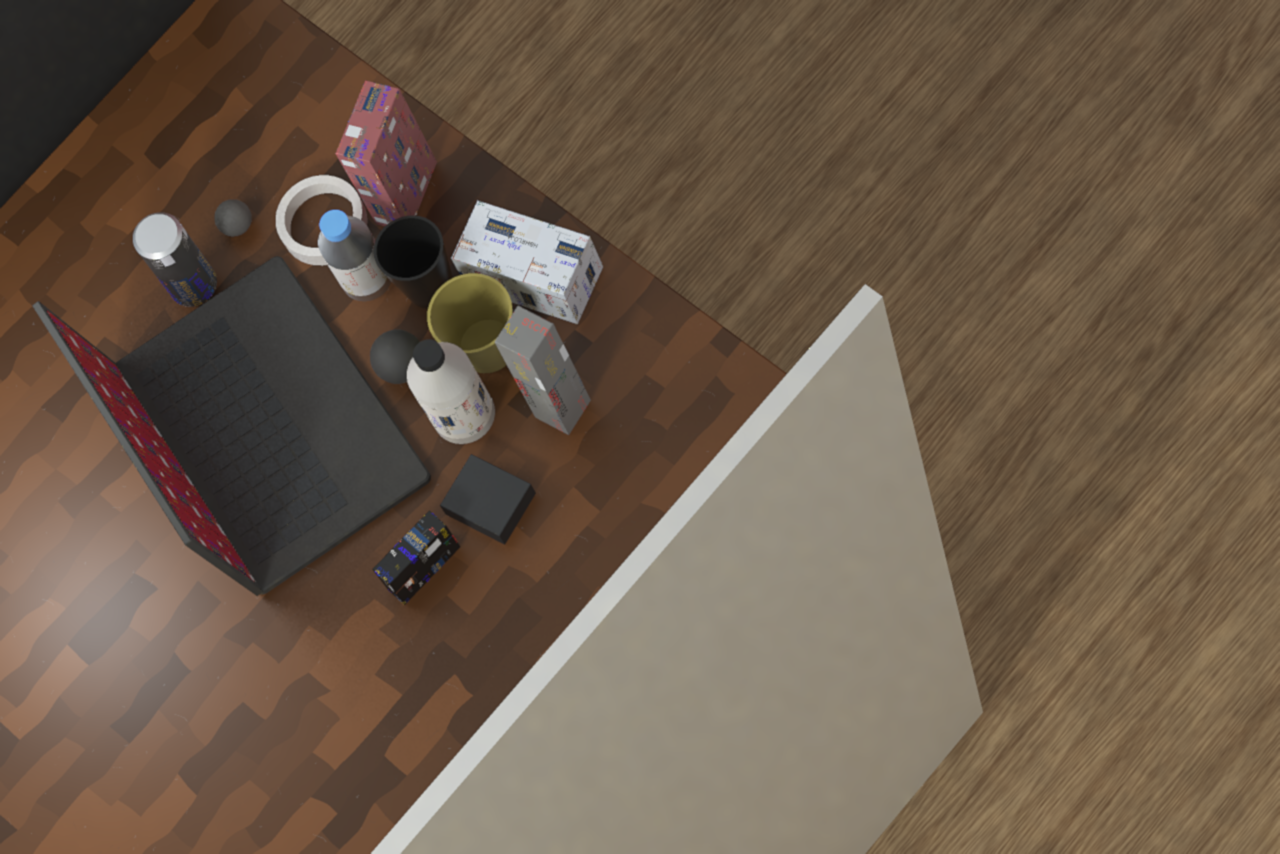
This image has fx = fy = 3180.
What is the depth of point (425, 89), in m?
4.518
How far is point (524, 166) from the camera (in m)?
4.447
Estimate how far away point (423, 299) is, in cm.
333.5
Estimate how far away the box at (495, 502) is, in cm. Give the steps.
Physical size ≈ 8.0 cm
Endpoints: (454, 481), (521, 516)
Size in pixels = √((521 - 454)² + (516 - 481)²) = 76 px
Depth = focal length × physical size / size in pixels = 3180 × 8.0 / 76 = 334.7 cm
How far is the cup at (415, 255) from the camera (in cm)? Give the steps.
Physical size ≈ 8.6 cm
Endpoints: (386, 226), (443, 283)
Size in pixels = √((443 - 386)² + (283 - 226)²) = 81 px
Depth = focal length × physical size / size in pixels = 3180 × 8.6 / 81 = 337.6 cm
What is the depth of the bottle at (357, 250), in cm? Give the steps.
Physical size ≈ 5.5 cm
Endpoints: (330, 268), (375, 240)
Size in pixels = √((375 - 330)² + (268 - 240)²) = 53 px
Depth = focal length × physical size / size in pixels = 3180 × 5.5 / 53 = 330.0 cm
